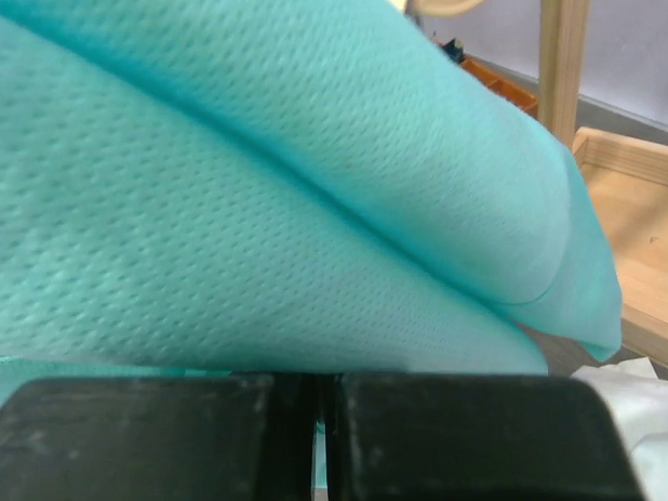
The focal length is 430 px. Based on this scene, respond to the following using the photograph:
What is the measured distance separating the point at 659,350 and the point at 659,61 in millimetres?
393

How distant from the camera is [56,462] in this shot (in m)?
0.029

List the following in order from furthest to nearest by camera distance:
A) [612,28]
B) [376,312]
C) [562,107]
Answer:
[612,28]
[562,107]
[376,312]

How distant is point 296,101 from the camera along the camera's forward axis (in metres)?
0.056

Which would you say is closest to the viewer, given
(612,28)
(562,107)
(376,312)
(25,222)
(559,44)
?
(25,222)

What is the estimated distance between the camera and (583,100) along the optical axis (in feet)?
2.190

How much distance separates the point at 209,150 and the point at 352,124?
2.0cm

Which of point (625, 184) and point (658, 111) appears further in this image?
point (658, 111)

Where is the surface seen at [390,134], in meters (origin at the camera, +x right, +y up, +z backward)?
(0.008, 0.017, -0.063)

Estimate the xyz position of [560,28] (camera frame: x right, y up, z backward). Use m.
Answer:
(0.175, 0.171, -0.329)

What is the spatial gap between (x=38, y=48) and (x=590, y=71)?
2.552 feet

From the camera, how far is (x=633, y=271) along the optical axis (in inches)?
18.76

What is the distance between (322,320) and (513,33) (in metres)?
0.815

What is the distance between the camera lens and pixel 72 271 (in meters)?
0.048

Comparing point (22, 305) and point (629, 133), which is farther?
point (629, 133)

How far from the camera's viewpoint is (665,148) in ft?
1.654

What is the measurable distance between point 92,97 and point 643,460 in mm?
284

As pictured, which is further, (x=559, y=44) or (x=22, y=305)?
(x=559, y=44)

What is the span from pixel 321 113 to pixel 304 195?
0.013 metres

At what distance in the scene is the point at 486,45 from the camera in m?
0.789

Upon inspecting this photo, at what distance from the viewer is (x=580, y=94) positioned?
0.684 m

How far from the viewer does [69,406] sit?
3.2 centimetres

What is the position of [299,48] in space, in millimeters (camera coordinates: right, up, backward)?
(-4, 26, -54)
